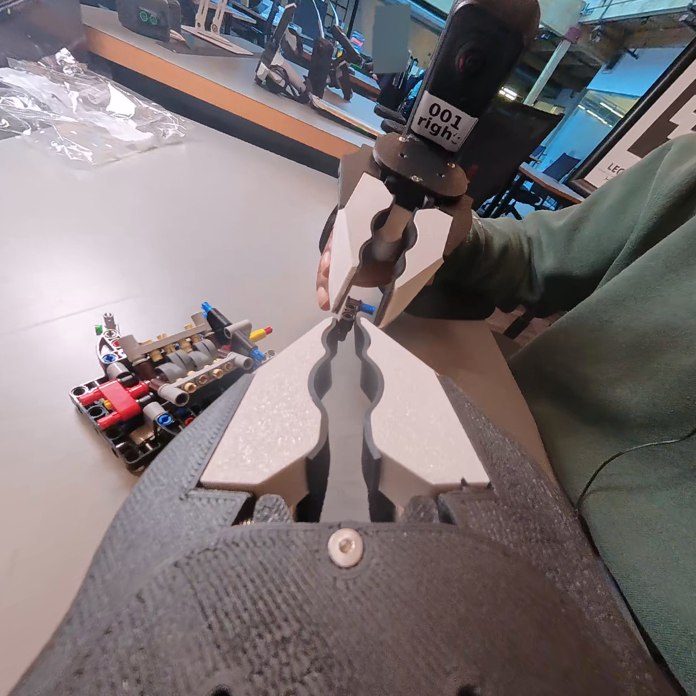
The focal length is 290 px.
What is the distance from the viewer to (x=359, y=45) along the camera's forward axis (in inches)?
148.74

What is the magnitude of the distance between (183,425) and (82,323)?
115mm

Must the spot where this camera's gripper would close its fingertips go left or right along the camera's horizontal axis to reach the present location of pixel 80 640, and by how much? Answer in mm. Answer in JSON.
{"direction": "left", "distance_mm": 40}

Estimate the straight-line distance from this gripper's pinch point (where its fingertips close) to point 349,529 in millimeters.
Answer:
110

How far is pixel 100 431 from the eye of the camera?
0.479 feet

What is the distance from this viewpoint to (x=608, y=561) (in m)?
0.198

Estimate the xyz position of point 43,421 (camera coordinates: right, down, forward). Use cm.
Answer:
(-15.4, 3.7, 14.8)

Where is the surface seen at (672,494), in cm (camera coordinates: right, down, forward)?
(20.8, 9.4, 18.7)

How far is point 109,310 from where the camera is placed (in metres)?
0.203

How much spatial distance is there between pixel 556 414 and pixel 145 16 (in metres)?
0.912

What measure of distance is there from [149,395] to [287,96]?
76.5cm

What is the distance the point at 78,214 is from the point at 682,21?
6836 millimetres

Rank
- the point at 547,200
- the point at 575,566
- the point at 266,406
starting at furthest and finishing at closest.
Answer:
the point at 547,200, the point at 266,406, the point at 575,566

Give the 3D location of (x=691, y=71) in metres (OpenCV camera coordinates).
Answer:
(0.569, -0.459, 0.484)

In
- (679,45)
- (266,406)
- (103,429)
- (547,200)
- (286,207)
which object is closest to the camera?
(266,406)

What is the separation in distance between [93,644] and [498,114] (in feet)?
4.365

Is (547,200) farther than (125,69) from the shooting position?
Yes

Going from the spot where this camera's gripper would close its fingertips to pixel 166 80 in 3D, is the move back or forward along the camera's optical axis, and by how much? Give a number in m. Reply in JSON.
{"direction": "forward", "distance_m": 0.335}

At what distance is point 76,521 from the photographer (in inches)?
5.03

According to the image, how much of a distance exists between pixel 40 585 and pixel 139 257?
224 mm

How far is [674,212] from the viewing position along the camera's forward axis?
0.825 feet

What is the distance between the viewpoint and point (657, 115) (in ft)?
1.708

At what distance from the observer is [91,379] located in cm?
16.9

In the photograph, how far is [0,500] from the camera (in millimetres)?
124

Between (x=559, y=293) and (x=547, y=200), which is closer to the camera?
(x=559, y=293)

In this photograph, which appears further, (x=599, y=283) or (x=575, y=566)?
(x=599, y=283)

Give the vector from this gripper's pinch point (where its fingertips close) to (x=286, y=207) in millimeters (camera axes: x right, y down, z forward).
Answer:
(-87, -187, 264)
